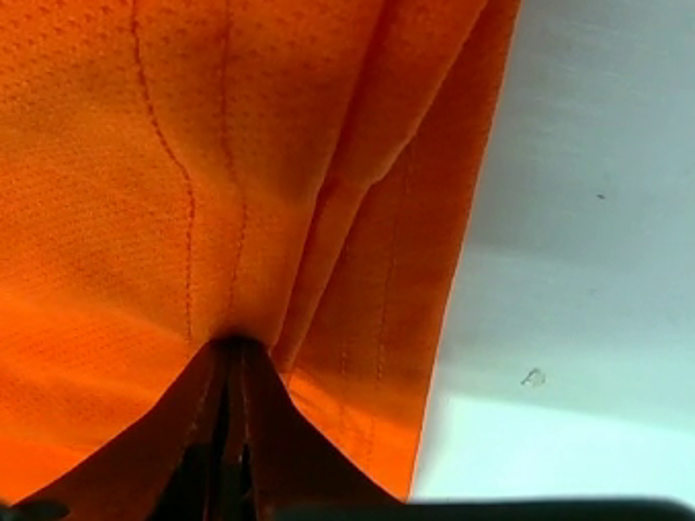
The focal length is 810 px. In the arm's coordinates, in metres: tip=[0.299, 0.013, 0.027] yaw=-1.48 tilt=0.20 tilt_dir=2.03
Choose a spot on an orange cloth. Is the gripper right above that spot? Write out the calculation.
Orange cloth: pixel (33, 72)
Going straight down, the gripper lands at: (234, 352)
Gap right in the image ~ -0.022 m
Gap up in the image ~ 0.063 m
Image right, in the arm's axes = (cos(yaw), sin(yaw)) = (cos(-1.48), sin(-1.48)) = (0.091, -0.996)
Image up, in the arm's axes = (-sin(yaw), cos(yaw)) = (0.996, 0.091)
Move = gap right * image right + gap up * image up = -0.022 * (0.091, -0.996) + 0.063 * (0.996, 0.091) = (0.061, 0.028) m
Target = tip + move = (0.299, 0.013) + (0.061, 0.028) = (0.360, 0.041) m
Distance to move = sqrt(0.061**2 + 0.028**2) = 0.067 m
Lined up (within 0.02 m)? 0.067 >= 0.02, so no
